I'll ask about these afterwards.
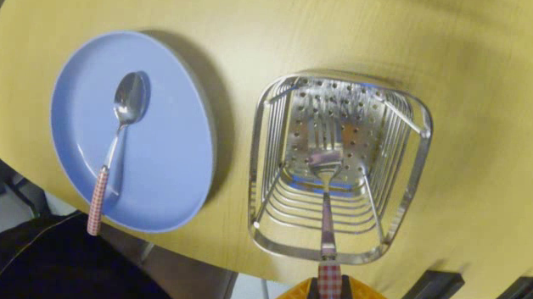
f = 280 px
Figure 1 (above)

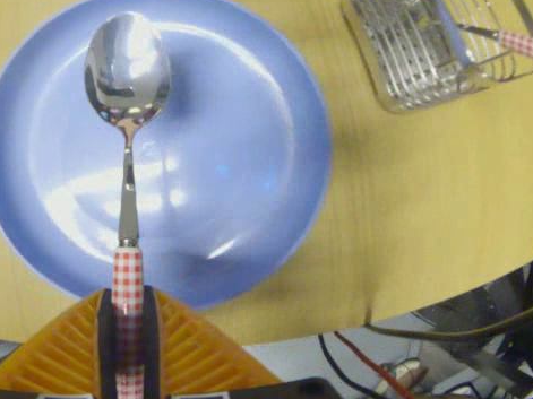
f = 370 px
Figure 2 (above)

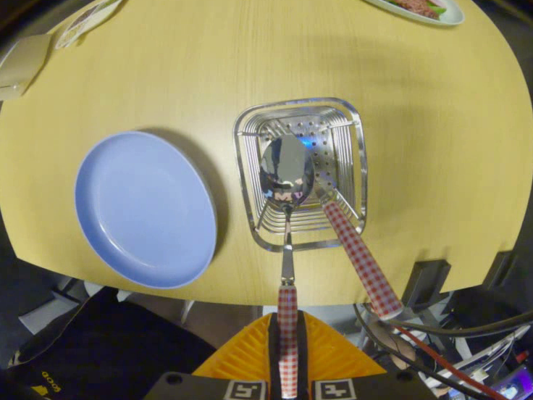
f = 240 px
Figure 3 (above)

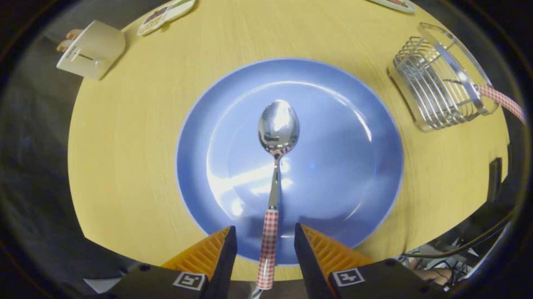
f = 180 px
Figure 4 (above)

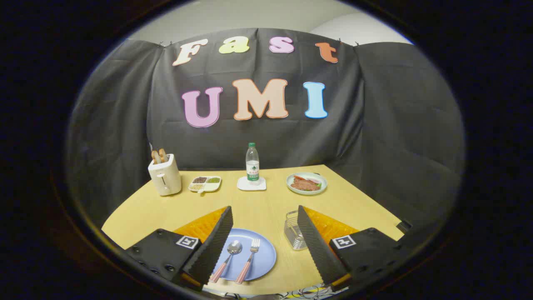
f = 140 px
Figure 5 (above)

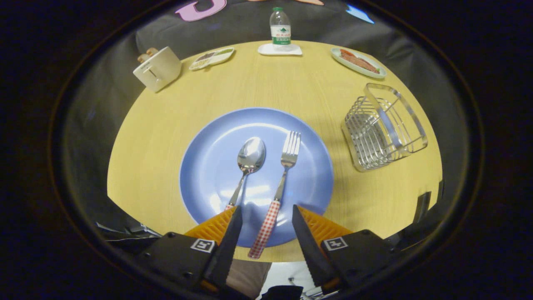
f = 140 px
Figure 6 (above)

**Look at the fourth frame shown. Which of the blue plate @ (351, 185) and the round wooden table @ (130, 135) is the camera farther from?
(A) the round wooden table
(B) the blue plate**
(A) the round wooden table

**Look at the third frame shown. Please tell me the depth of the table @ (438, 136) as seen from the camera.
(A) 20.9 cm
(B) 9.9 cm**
(A) 20.9 cm

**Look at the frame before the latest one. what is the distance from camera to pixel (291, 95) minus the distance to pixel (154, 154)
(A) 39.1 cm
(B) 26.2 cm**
(B) 26.2 cm

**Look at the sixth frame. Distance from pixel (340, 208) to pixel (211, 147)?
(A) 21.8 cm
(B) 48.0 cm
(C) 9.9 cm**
(A) 21.8 cm

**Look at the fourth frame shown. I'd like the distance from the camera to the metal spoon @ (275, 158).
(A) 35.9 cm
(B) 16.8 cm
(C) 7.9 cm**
(B) 16.8 cm

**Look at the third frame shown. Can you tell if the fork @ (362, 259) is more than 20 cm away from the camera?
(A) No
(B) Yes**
(A) No

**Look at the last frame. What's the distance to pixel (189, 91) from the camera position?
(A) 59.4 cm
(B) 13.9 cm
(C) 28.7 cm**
(C) 28.7 cm

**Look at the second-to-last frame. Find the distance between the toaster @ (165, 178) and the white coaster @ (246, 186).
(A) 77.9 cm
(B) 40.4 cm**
(B) 40.4 cm

